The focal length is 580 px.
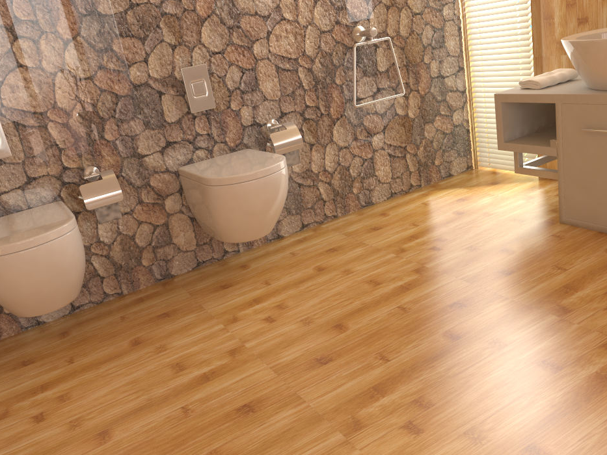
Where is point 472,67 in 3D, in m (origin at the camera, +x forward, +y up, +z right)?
(3.40, 0.94, 0.99)

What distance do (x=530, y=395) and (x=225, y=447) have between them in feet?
2.69

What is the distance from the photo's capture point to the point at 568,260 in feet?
7.23

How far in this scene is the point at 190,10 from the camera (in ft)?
8.33

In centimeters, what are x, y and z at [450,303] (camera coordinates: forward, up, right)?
(206, -27, 52)

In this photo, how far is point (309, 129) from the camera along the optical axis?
295cm

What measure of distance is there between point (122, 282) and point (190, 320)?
0.52 meters

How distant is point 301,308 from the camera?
223cm

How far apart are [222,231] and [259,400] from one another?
0.95 metres

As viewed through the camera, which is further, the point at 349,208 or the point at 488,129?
the point at 488,129

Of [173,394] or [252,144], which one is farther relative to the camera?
[252,144]

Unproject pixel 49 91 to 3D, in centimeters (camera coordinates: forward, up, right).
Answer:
(233, 55, -102)

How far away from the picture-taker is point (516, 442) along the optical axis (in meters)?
1.37

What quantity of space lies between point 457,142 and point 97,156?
207 cm

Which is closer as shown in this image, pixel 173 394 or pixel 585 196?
pixel 173 394

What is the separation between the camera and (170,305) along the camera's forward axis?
8.10 feet

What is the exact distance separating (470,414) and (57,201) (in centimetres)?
184

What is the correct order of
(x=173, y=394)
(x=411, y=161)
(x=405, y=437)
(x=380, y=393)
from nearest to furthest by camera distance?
(x=405, y=437), (x=380, y=393), (x=173, y=394), (x=411, y=161)

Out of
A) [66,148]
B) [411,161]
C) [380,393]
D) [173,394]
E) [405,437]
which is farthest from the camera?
[411,161]

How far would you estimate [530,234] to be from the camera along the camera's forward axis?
2.49 meters

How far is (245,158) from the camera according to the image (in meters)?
2.57

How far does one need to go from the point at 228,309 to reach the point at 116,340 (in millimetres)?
447

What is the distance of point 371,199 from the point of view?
3.23 meters
